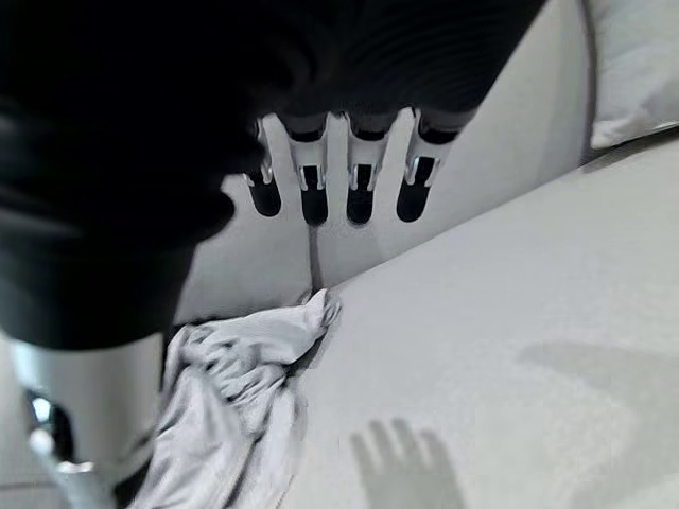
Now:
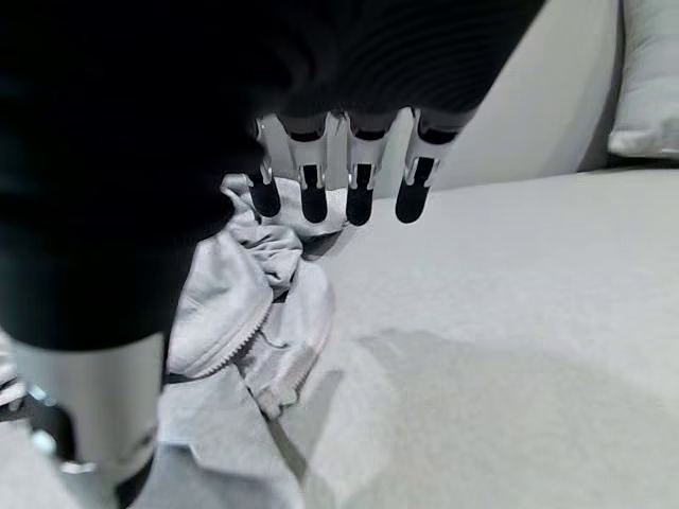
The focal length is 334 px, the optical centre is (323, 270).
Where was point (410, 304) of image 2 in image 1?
[359, 429]
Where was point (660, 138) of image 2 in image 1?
[648, 118]
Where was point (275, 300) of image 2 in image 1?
[258, 442]
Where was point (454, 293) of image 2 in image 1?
[396, 410]
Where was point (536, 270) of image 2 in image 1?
[469, 370]
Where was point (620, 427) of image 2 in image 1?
out of view
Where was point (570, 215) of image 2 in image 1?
[526, 272]
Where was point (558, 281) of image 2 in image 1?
[483, 385]
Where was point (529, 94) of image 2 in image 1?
[487, 120]
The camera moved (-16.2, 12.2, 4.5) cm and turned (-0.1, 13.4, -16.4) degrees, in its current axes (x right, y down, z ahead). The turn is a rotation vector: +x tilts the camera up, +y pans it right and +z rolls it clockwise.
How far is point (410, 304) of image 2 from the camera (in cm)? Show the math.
Same point in image 1: (359, 429)
Lens distortion: small
Corrected for the turn = (359, 429) rotated by (0.1, -13.4, 16.4) degrees = (234, 424)
Parallax in x = 234 - 410 = -176 px
Pixels from centre = 234 - 323 = -89 px
Depth = (focal length * move right - pixels from centre * move ahead) / parallax = (334 * (-16.2) - (-89) * 4.5) / (-176) = (-5410.8 - (-400.5)) / (-176) = -5010.3 / (-176) = 28.5 cm
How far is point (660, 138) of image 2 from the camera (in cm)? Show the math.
Same point in image 1: (648, 118)
Lens distortion: small
Corrected for the turn = (648, 118) rotated by (0.1, -13.4, 16.4) degrees = (546, 215)
Parallax in x = 546 - 660 = -114 px
Pixels from centre = 546 - 323 = 223 px
Depth = (focal length * move right - pixels from centre * move ahead) / parallax = (334 * (-16.2) - 223 * 4.5) / (-114) = (-5410.8 - 1003.5) / (-114) = -6414.3 / (-114) = 56.3 cm
